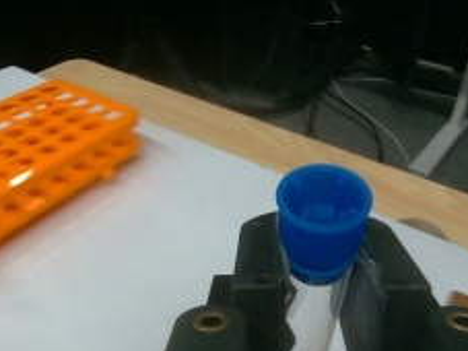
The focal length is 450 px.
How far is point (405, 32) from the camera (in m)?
1.574
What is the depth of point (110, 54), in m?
1.509
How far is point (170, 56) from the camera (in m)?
1.556
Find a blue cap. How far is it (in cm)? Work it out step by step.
Location: (324, 195)
Opposite edges: (324, 164), (324, 283)
Apparent size = 283 - 164 = 119 px
True size ≈ 2.1 cm
Depth = focal length * true size / apparent size = 450 * 2.1 / 119 = 7.9 cm
